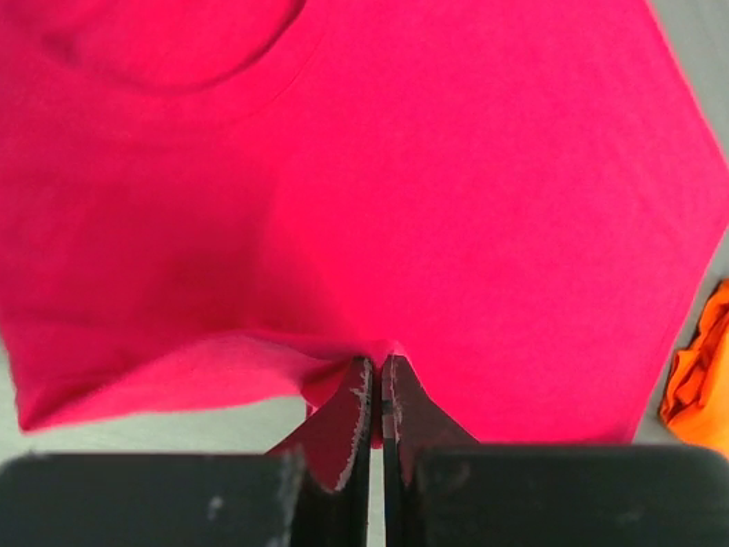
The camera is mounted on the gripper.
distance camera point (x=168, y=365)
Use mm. 218 mm
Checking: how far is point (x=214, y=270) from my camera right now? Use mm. 264 mm
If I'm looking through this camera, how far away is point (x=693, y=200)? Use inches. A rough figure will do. 22 in
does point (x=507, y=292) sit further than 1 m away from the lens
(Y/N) N
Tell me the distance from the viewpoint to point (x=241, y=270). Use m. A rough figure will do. 0.27 m
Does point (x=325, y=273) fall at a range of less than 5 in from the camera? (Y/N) N
